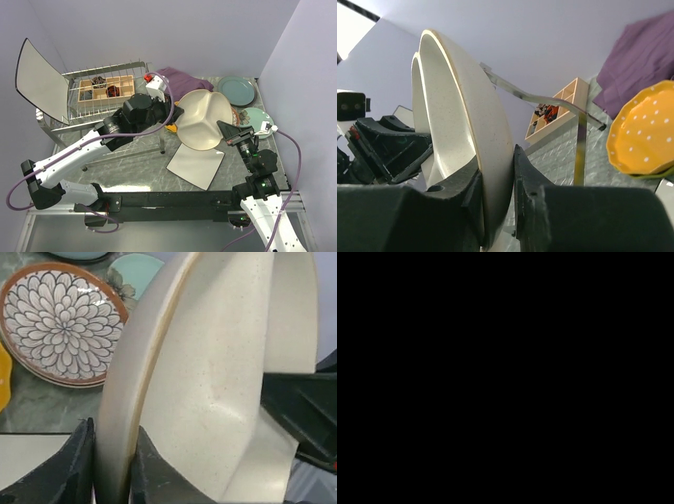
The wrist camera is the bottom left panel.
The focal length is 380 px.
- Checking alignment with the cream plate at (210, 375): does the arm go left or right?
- right
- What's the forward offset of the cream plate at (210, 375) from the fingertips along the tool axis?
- 4.6 cm
